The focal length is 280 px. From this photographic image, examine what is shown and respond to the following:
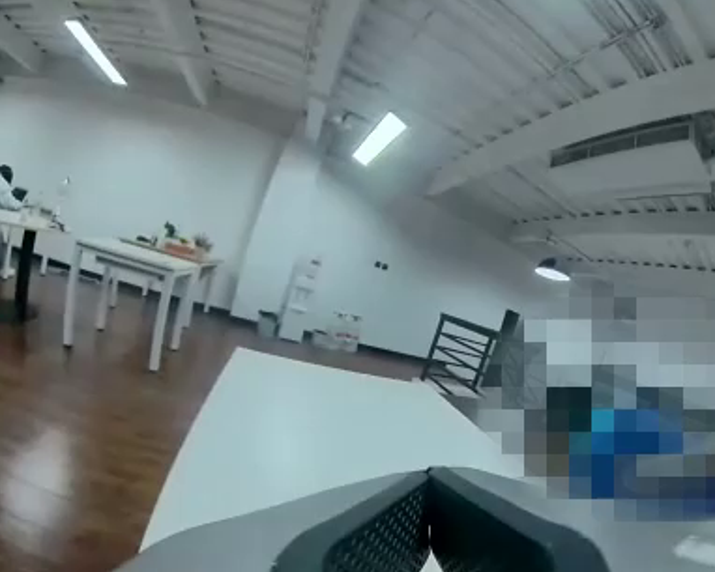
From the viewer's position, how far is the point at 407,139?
330.1cm

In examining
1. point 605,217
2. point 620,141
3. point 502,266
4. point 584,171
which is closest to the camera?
point 620,141

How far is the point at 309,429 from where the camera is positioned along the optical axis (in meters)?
0.449

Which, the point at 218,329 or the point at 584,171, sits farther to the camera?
the point at 218,329

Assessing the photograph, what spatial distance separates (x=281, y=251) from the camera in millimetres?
3636

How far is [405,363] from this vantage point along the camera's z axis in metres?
3.824

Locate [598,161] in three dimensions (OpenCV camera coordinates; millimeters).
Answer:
(1998, -1163, 1818)

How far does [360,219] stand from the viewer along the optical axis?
388.6 cm

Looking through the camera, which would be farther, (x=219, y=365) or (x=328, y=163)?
(x=328, y=163)

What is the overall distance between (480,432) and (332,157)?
12.703 feet

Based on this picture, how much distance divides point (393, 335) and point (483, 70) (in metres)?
3.357

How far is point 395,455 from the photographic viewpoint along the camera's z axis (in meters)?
0.422

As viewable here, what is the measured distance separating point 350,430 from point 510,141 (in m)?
2.951

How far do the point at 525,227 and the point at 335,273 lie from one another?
315.0cm

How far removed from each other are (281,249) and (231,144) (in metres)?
1.558

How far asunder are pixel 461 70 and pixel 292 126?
8.040 feet

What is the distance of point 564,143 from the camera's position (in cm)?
178.9

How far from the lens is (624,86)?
1188 millimetres

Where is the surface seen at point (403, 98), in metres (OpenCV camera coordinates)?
(0.384, -1.891, 2.572)

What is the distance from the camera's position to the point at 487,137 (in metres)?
2.643

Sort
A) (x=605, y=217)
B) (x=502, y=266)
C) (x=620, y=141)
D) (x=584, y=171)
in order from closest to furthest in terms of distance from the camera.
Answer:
(x=620, y=141)
(x=584, y=171)
(x=605, y=217)
(x=502, y=266)

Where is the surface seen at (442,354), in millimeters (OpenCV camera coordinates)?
(1027, 835, 3260)

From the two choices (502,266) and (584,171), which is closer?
(584,171)
